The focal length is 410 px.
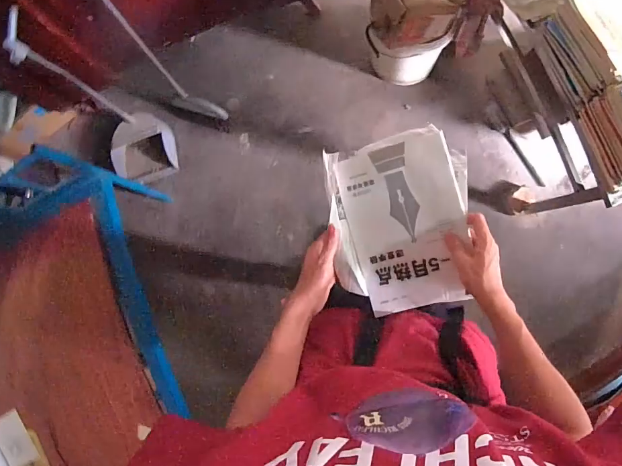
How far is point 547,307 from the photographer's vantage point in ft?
4.20

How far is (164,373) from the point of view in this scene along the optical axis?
1.04 m

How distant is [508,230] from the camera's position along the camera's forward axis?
53.49 inches

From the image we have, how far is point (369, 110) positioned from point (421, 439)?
4.421 ft

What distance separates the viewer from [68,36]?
3.295 feet

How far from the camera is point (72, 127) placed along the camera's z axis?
1.43 metres

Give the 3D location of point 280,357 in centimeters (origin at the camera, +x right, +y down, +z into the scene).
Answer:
(-4.3, 15.9, 51.1)

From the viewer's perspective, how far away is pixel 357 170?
63.4 centimetres

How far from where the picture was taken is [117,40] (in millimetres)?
1136

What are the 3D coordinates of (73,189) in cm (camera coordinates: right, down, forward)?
(-65.0, -10.2, 97.5)

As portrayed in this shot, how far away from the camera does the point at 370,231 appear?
0.64 m

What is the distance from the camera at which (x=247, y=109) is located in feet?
4.69

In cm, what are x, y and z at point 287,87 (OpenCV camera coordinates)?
(-9.7, -52.9, 144.3)

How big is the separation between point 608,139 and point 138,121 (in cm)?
144.1
